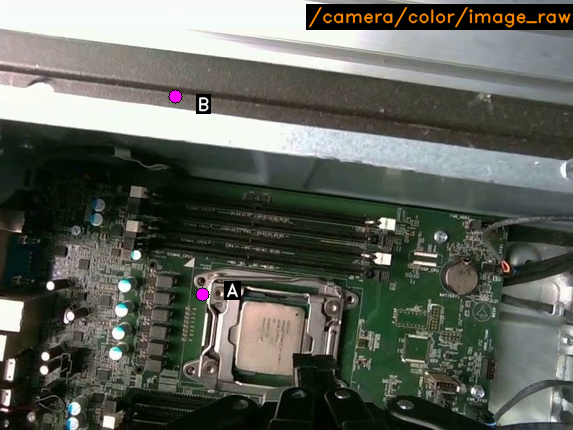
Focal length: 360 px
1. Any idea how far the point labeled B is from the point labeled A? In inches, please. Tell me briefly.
Best guess: 6.5 inches.
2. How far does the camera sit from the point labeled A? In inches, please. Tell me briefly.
Around 8.7 inches.
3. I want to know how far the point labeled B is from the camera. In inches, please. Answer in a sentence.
The camera is 2.9 inches from the point labeled B.
